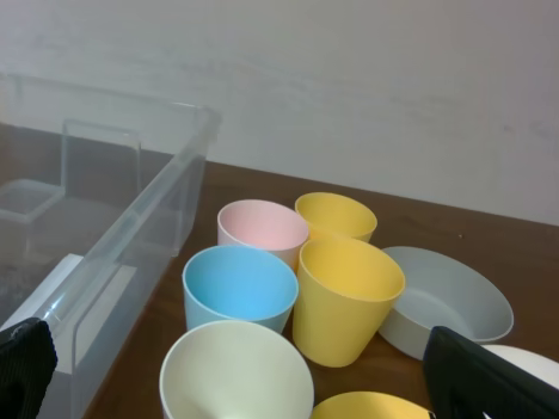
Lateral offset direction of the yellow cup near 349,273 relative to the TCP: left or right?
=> Right
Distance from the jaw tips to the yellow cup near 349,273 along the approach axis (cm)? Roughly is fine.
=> 20 cm
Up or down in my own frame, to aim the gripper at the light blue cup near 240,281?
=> Down
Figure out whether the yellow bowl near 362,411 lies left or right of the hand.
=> Right
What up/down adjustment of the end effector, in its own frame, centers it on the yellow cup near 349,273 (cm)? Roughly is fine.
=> 11 cm down
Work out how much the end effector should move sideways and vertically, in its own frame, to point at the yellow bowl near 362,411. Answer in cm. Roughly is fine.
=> 8 cm to the right, then 13 cm down
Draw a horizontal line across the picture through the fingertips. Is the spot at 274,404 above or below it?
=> Below
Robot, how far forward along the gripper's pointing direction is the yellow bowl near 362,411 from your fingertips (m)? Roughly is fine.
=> 0.09 m
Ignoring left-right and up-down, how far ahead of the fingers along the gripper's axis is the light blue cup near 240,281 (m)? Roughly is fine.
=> 0.18 m
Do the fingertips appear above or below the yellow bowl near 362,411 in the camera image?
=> Above
